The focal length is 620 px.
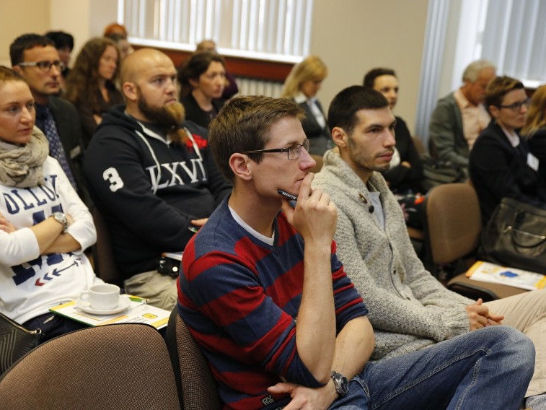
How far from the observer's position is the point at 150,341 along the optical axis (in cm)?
141

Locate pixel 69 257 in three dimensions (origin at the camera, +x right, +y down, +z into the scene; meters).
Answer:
(-0.73, 0.19, 2.21)

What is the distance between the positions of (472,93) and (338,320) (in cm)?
399

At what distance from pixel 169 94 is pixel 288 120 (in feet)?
4.68

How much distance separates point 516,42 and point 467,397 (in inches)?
189

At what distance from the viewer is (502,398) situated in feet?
5.11

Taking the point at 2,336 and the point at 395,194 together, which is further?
the point at 395,194

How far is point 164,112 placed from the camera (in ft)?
9.13

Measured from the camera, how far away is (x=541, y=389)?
197 centimetres

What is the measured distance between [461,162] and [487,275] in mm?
2268

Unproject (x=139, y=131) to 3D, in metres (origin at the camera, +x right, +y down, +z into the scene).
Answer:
(-0.59, -0.32, 2.71)

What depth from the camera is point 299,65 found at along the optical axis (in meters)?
5.01

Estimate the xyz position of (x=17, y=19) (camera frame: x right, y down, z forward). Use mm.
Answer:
(-2678, -1940, 6487)

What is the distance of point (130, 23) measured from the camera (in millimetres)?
7466

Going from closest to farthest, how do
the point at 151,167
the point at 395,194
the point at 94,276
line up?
the point at 94,276 → the point at 151,167 → the point at 395,194

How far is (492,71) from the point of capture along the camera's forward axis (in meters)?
5.15

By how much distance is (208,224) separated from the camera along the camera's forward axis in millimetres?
1533

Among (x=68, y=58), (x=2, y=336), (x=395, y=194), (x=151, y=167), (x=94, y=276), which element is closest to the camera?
(x=2, y=336)

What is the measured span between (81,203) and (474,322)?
1.48 meters

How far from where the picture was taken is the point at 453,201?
3.07m

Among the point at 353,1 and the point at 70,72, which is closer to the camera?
the point at 70,72

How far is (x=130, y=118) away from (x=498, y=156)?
6.72ft

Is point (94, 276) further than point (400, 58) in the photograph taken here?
No
